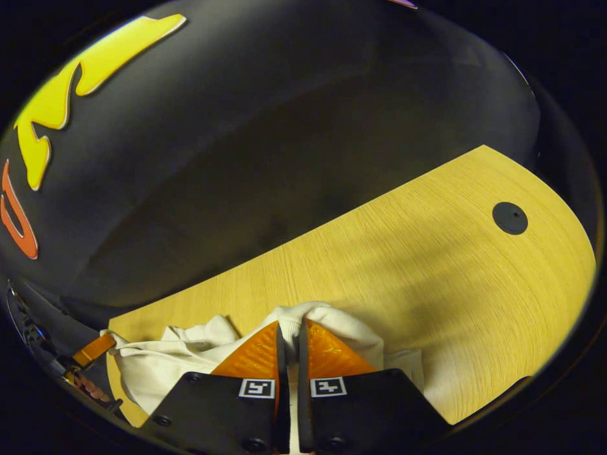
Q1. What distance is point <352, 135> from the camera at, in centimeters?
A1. It's 21 centimeters away.

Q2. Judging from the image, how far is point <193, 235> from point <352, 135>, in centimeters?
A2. Just about 25 centimeters.

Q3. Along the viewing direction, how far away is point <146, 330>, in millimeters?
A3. 291 millimeters.

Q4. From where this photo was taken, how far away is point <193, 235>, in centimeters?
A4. About 26 centimeters from the camera.

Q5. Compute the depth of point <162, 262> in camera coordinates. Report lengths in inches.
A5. It's about 11 inches away.

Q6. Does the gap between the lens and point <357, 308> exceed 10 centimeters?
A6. Yes

